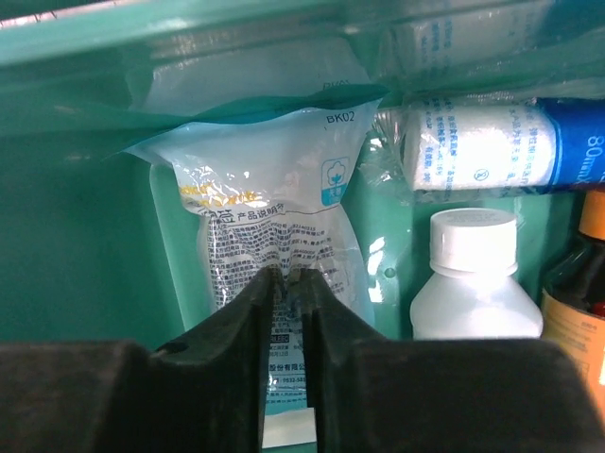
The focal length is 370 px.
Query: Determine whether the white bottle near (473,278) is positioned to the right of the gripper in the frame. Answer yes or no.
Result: Yes
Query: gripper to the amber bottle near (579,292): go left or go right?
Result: Right
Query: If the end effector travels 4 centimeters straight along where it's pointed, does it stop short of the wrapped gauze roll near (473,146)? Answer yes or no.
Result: No
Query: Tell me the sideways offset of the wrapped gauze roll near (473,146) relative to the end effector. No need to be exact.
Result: Right by 6 centimeters
